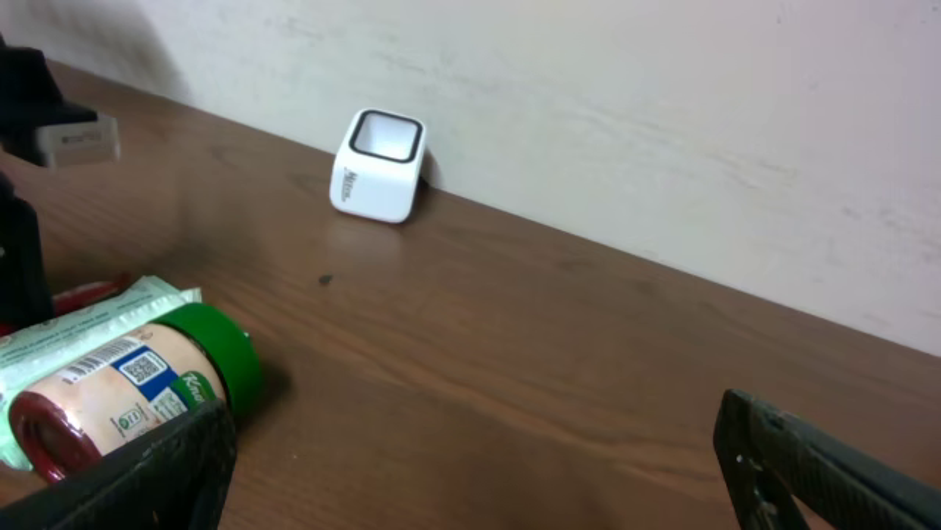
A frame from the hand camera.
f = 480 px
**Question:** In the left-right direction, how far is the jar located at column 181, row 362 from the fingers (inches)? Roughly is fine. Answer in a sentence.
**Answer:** The lateral move that lines the hand up with the jar located at column 181, row 362 is 5 inches left.

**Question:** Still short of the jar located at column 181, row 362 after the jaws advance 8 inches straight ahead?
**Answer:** No.

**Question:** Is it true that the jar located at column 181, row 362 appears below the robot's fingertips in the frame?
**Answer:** No.

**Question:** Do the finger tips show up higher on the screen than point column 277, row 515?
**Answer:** Yes.

